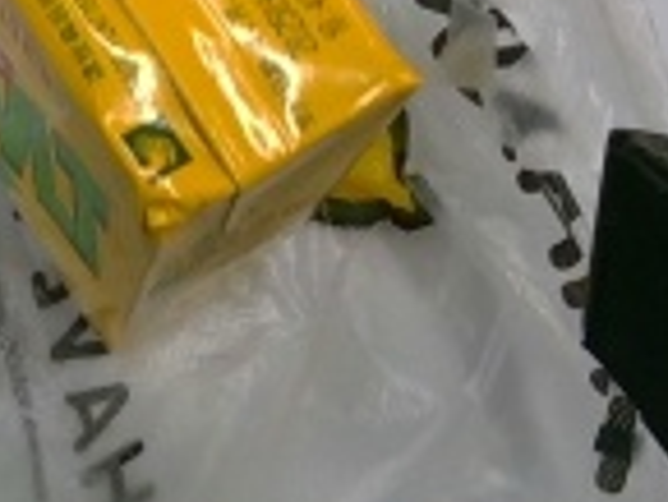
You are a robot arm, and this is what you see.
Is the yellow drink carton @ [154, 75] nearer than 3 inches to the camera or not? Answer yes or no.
No.

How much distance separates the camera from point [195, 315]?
~8.6 inches.

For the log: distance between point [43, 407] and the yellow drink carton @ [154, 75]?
~4.3 inches.

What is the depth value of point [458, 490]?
~8.7 inches.

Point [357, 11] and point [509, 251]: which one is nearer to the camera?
Point [357, 11].

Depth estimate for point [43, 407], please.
~8.0 inches.

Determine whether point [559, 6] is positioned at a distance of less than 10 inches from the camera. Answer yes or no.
Yes.

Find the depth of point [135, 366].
~8.3 inches.

